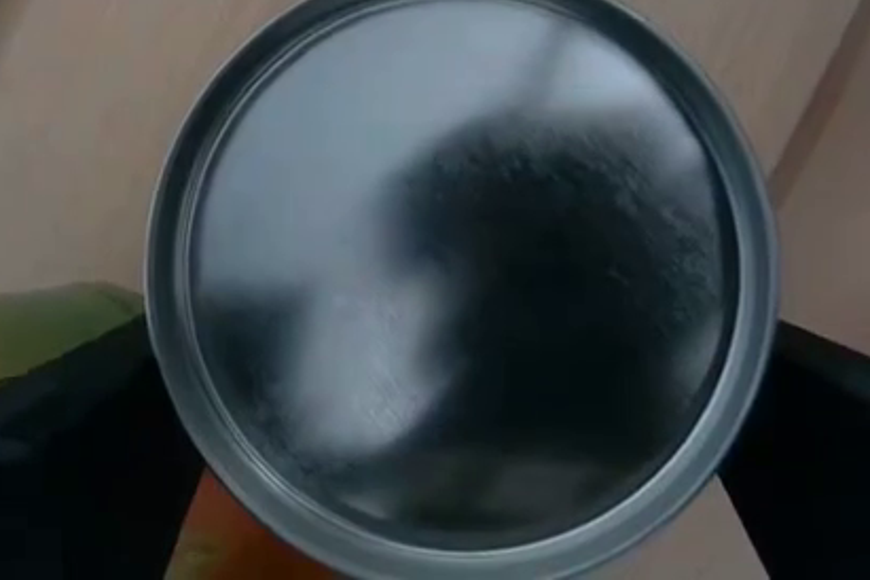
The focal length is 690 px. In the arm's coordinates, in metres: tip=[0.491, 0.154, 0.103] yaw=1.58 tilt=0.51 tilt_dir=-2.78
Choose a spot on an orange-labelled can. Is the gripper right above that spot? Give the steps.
Orange-labelled can: at (462, 242)
Where the gripper would land: (468, 325)
Gap right in the picture ≈ 0.003 m
Gap up in the picture ≈ 0.011 m
Picture right, in the arm's axes = (cos(yaw), sin(yaw)) = (cos(1.58), sin(1.58)) = (-0.009, 1.000)
Picture up, in the arm's axes = (-sin(yaw), cos(yaw)) = (-1.000, -0.009)
Move = gap right × picture right + gap up × picture up = 0.003 × (-0.009, 1.000) + 0.011 × (-1.000, -0.009) = (-0.011, 0.003) m
Target = tip + move = (0.491, 0.154) + (-0.011, 0.003) = (0.480, 0.157) m
Length of the move = √((-0.011)² + 0.003²) = 0.011 m
Lined up (within 0.02 m)? 0.011 < 0.02, so yes
